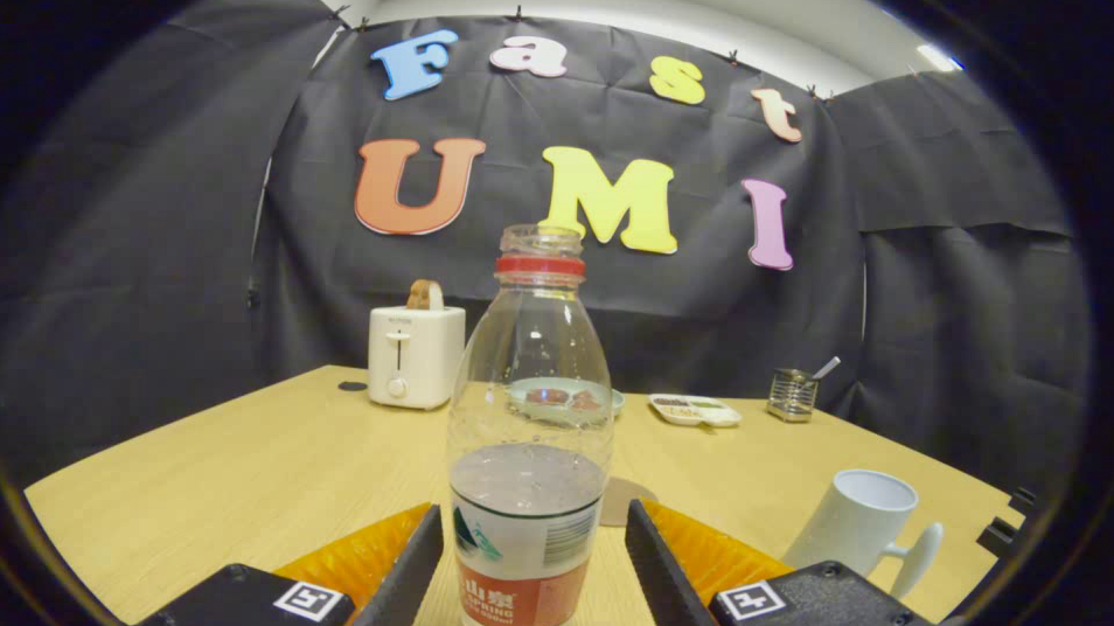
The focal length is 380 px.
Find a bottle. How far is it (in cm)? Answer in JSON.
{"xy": [529, 404], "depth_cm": 12.3}
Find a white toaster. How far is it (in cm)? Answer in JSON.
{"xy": [415, 336], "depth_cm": 55.3}
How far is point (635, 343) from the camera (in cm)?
88.0
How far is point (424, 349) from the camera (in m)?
0.557
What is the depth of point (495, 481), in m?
0.122
